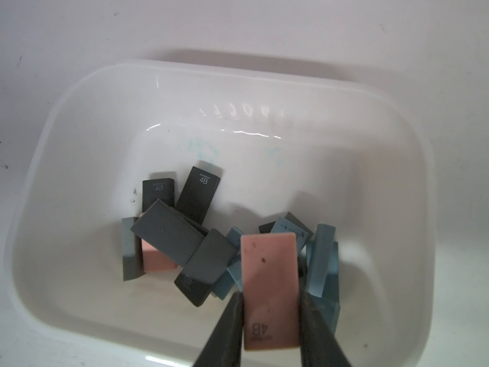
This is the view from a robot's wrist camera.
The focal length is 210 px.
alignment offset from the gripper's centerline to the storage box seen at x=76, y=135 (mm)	left 141, up 50
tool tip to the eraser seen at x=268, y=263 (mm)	18
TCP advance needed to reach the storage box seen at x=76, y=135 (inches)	3.4
